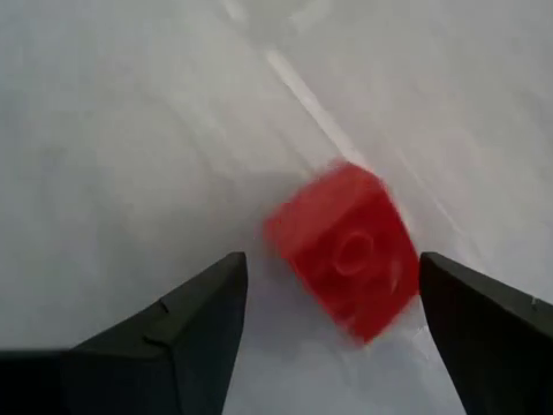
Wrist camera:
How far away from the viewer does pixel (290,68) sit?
~0.127 meters
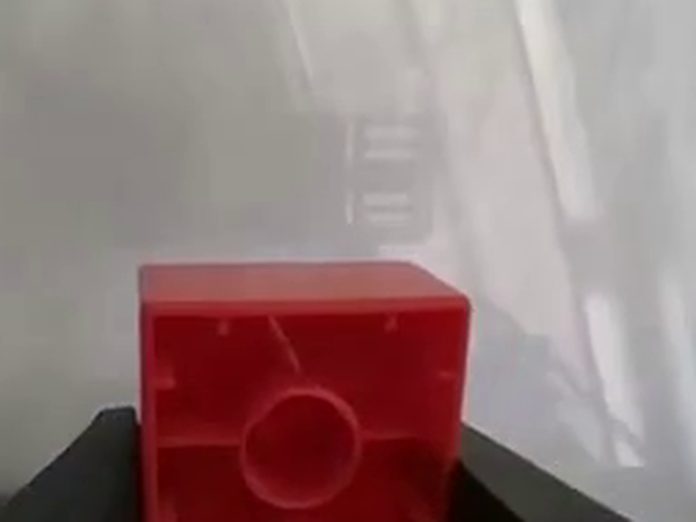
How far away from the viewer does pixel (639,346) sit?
~0.225 meters
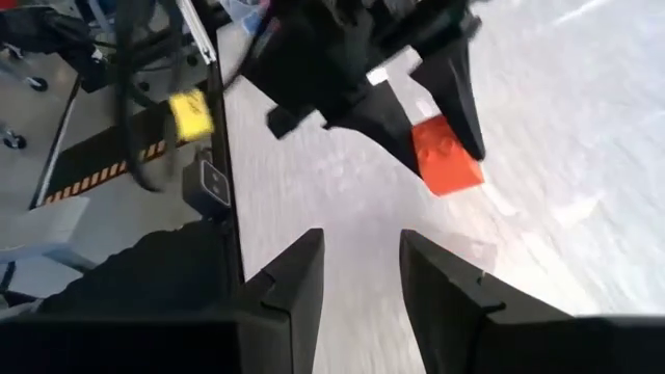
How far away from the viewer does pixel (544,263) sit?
~0.245 meters
